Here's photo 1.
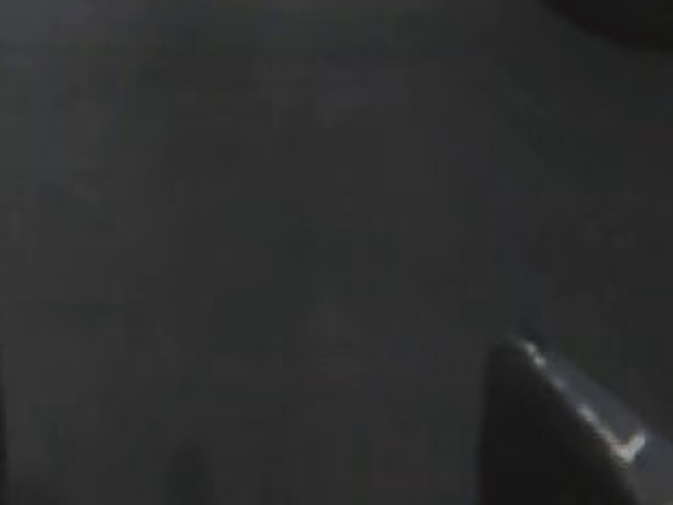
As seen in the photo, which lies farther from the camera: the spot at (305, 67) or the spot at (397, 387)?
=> The spot at (305, 67).
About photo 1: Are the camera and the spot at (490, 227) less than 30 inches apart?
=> Yep.
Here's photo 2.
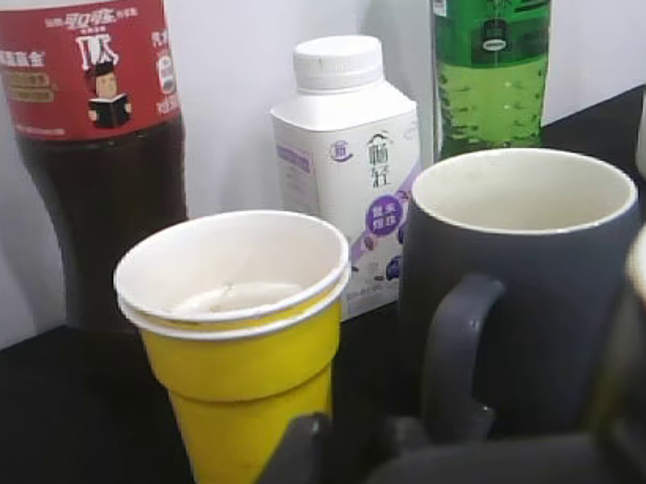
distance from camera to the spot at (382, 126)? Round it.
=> 13 inches.
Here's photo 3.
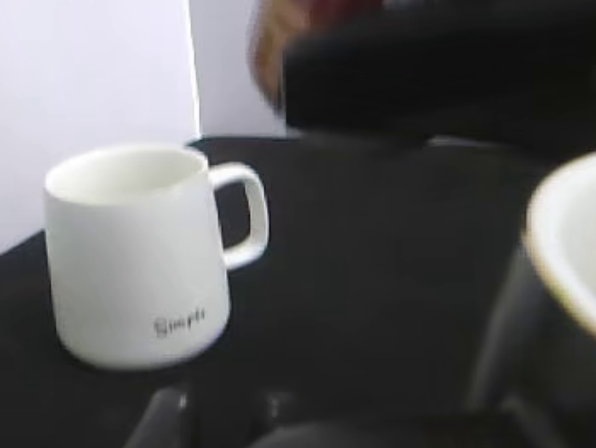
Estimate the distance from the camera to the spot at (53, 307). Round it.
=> 17 inches.
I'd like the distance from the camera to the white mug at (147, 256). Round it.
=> 15 inches.
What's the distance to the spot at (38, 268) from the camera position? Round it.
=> 20 inches.
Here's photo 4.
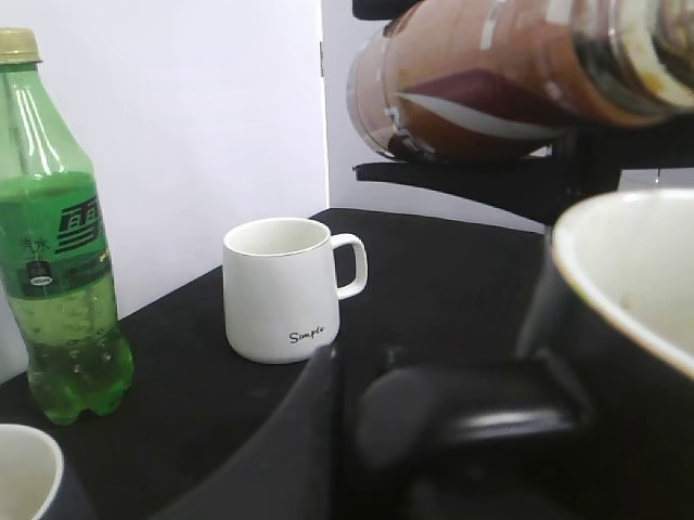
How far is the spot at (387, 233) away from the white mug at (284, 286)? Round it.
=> 12 inches.
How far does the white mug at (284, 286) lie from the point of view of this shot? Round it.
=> 15 inches.
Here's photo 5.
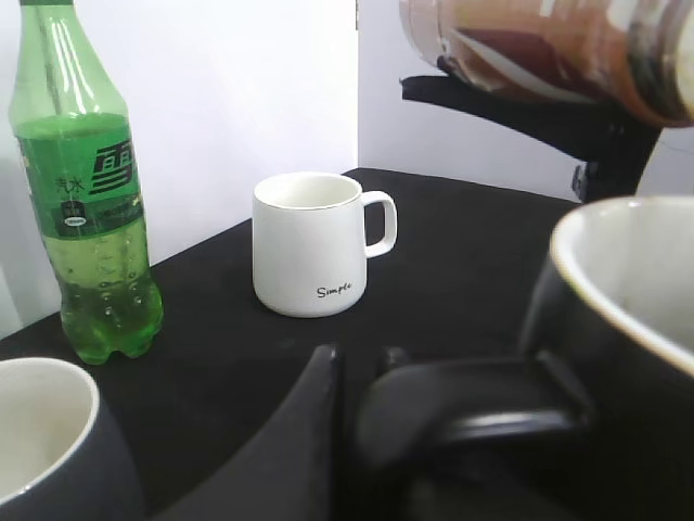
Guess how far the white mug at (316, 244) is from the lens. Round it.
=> 15 inches.
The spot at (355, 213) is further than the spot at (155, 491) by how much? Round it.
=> 5 inches.
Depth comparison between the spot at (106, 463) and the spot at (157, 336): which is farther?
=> The spot at (157, 336).
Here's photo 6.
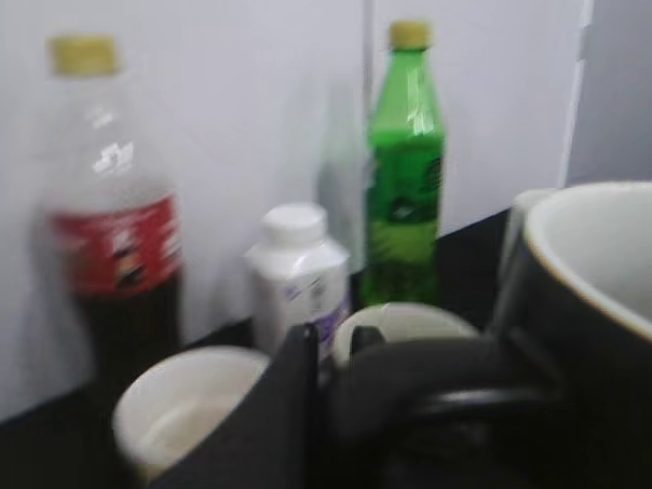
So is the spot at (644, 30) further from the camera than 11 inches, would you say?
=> Yep.
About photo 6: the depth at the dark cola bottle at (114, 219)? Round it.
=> 10 inches.
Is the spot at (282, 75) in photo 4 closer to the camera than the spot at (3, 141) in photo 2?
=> Nope.
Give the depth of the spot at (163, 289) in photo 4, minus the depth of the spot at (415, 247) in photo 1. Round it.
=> 7 inches.
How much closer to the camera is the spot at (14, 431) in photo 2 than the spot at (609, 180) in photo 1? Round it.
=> 2 inches.
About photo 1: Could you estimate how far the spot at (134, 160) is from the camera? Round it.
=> 14 inches.
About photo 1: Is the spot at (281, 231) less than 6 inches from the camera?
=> Nope.
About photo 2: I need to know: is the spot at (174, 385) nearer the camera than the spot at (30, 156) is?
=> Yep.
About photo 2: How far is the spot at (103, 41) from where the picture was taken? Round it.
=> 10 inches.
